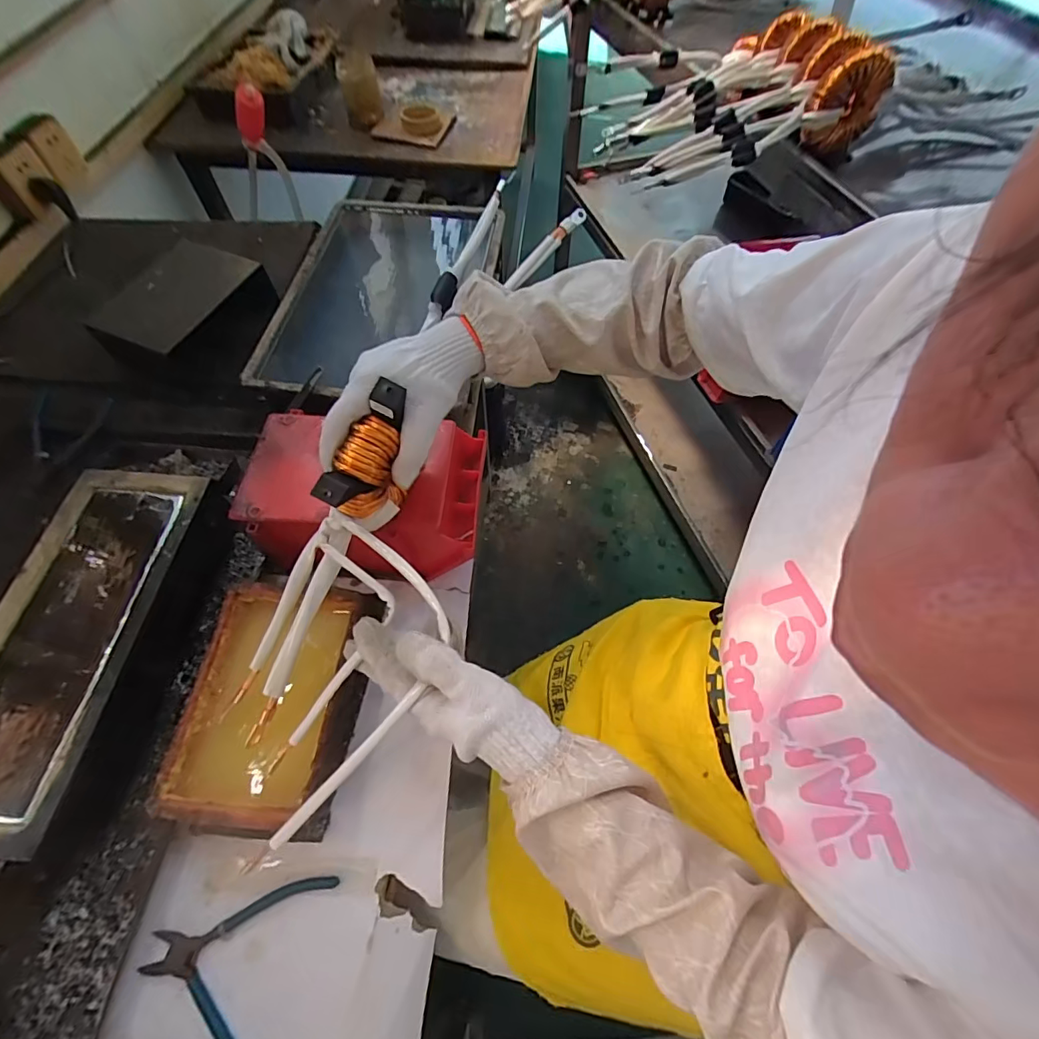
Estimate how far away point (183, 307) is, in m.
0.681
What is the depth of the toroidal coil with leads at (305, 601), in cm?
37.6
